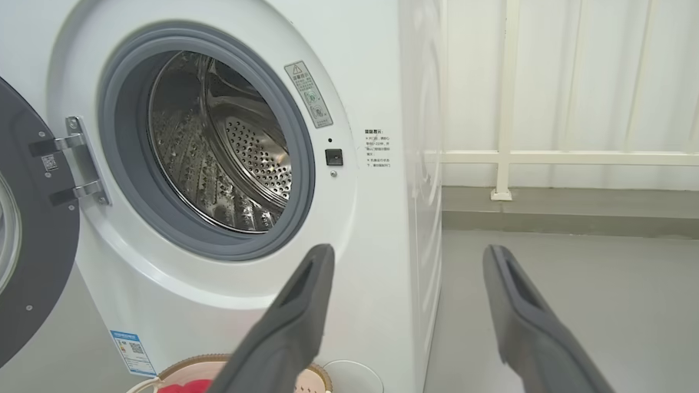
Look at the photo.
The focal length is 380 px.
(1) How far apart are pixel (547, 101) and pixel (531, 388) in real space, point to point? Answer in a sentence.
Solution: Pixel (531, 388) lies at a distance from pixel (547, 101) of about 141.4 cm.
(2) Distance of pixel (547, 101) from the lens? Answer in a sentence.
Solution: Relative to the camera, pixel (547, 101) sits at a depth of 126.8 cm.
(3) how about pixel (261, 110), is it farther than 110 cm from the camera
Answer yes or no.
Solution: no
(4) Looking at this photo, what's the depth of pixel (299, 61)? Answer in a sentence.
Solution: Measured from the camera, pixel (299, 61) is 47.3 cm away.
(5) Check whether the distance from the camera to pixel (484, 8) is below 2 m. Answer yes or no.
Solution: yes
